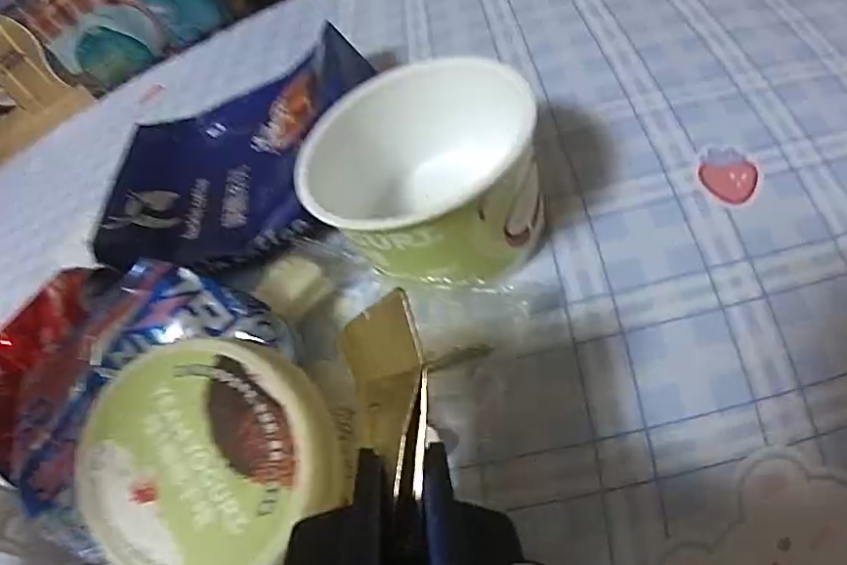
Would panning the wrist camera slightly right bring the green round lid nearer the image centre? Answer: No.
Dragging the mouse pointer from the green paper cup to the blue packet near [212, 180] in this image, which way would it move, right or left? Answer: Left.
Suppose this photo were printed on window glass so it reads correctly from indoors. Seen from indoors, is the blue packet near [212, 180] to the left or right of the green paper cup? Answer: Left.
Suppose someone insists the blue packet near [212, 180] is not closer to the camera than the green round lid. Are they wrong or right? Answer: Right.
Which of the blue packet near [212, 180] or the green round lid leaves more empty space between itself and the bottom of the image? Answer: The blue packet.
Using a depth slice that isolates whichever of the green round lid and the blue packet near [212, 180] is nearer, would the slice contain the blue packet near [212, 180]? Answer: No.
